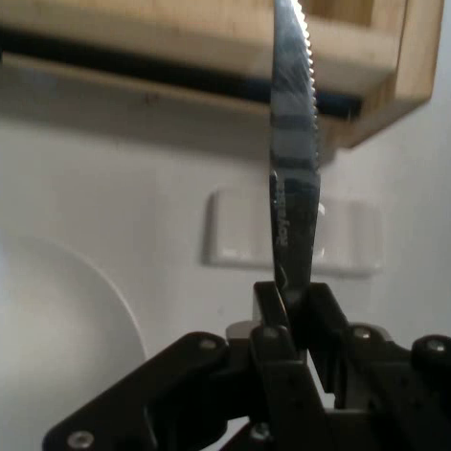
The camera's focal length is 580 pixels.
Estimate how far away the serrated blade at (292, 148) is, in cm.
16.4
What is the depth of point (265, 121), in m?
0.367
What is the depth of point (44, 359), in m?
0.329
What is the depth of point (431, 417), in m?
0.099
